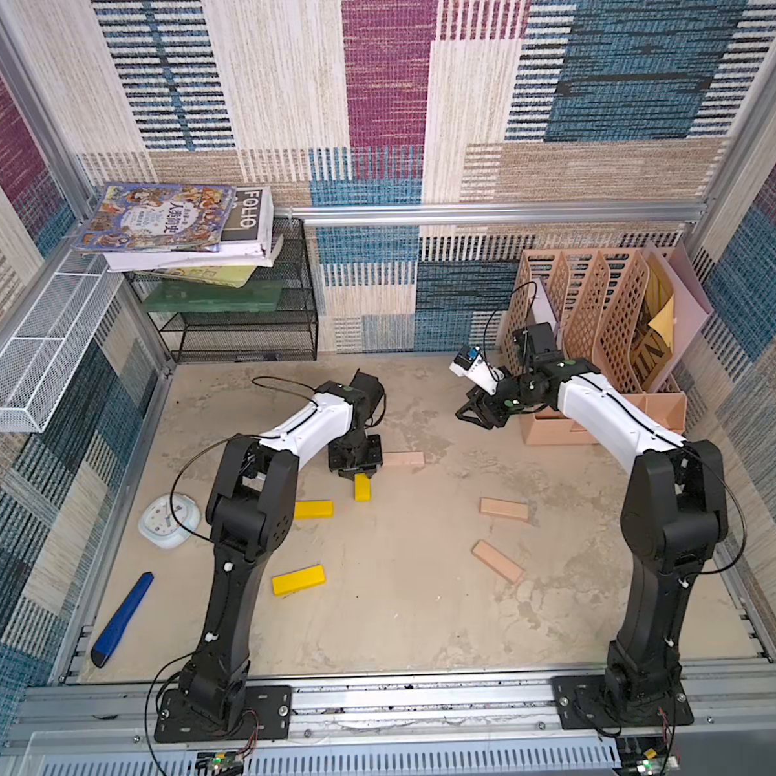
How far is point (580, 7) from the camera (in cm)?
71.6
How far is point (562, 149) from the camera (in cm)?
88.3
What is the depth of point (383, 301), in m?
1.160
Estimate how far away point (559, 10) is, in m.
0.718
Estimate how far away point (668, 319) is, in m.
0.926
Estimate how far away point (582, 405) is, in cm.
66.0
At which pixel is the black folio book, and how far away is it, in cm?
(248, 240), 81.0 cm
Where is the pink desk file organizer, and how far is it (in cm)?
(631, 316), 107.8 cm
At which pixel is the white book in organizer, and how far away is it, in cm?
(542, 306), 101.7 cm
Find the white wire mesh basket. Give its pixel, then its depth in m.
(22, 383), 0.725 m
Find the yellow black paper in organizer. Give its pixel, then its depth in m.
(652, 344), 1.008 m
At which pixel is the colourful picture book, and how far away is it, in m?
(134, 217), 0.830 m
